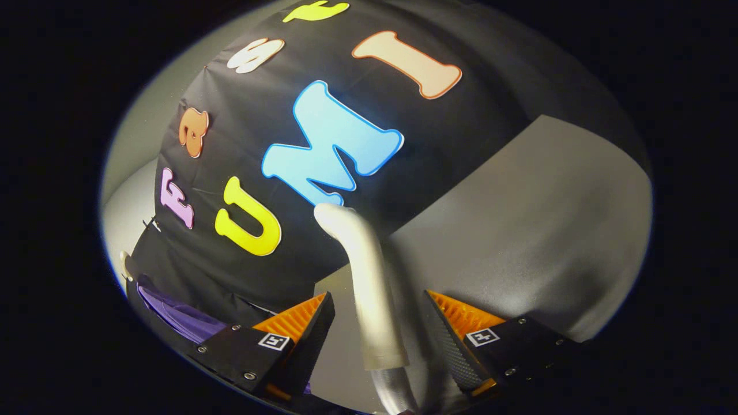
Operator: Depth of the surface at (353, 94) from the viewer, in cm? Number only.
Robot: 36.5
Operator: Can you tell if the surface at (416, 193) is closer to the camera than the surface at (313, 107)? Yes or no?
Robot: no
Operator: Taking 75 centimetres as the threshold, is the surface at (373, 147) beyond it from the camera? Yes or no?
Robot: no
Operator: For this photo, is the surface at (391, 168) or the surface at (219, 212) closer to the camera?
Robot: surface at (391, 168)
